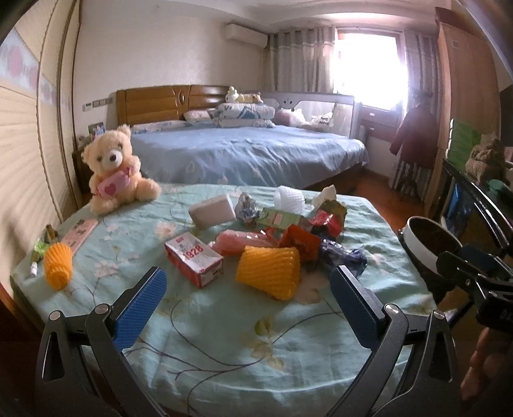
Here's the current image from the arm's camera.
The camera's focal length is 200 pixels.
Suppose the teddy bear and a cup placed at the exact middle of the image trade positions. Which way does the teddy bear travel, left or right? right
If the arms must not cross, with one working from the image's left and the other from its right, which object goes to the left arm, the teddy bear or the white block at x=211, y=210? the teddy bear
